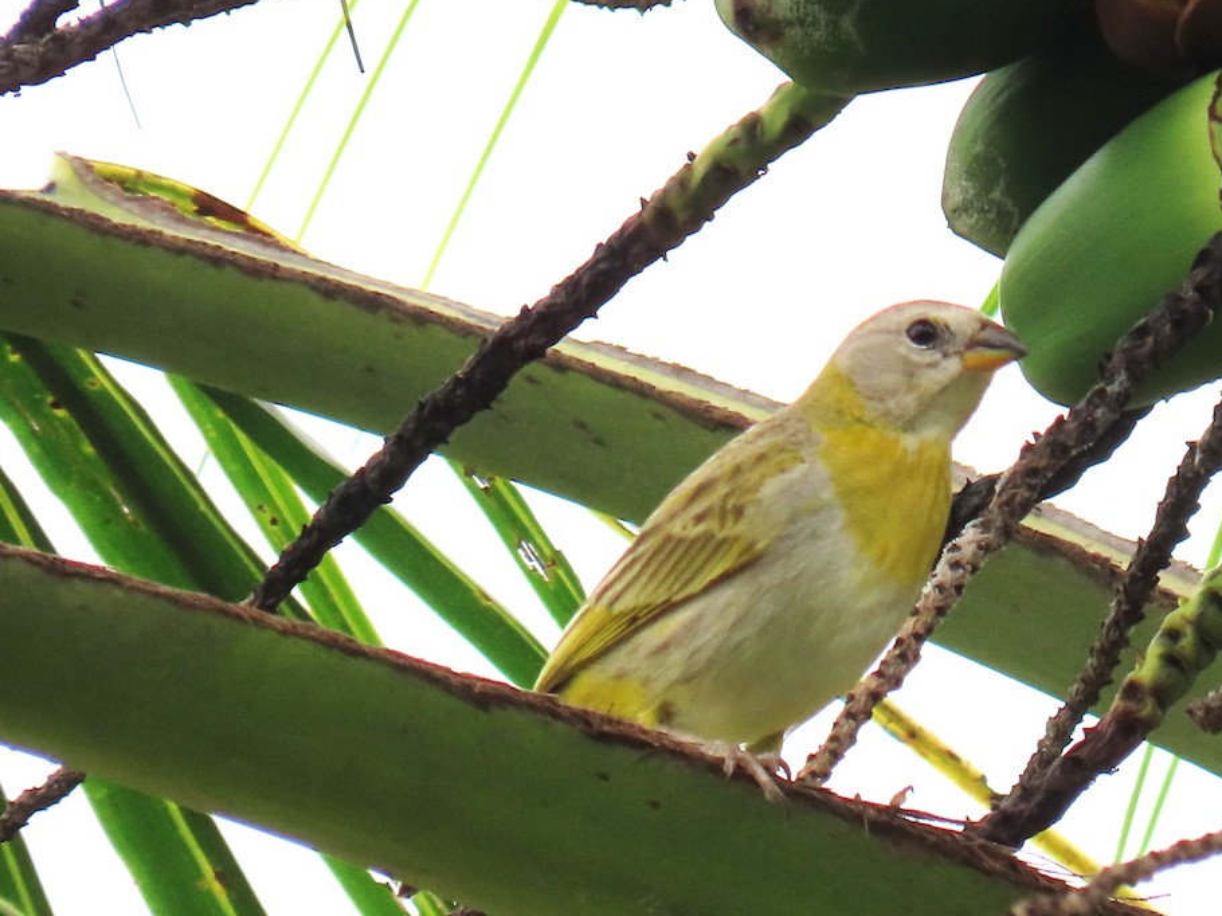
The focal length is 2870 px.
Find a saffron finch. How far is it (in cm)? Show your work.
Location: (787, 544)
Edges: (631, 719), (984, 317)
Apparent span = sqrt((984 - 631)^2 + (719 - 317)^2) = 535 px
Real span ≈ 10.2 cm
Depth = focal length * real span / apparent span = 2870 * 10.2 / 535 = 54.7 cm
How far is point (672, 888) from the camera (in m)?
0.322
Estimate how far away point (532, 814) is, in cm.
32.2
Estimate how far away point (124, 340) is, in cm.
40.4
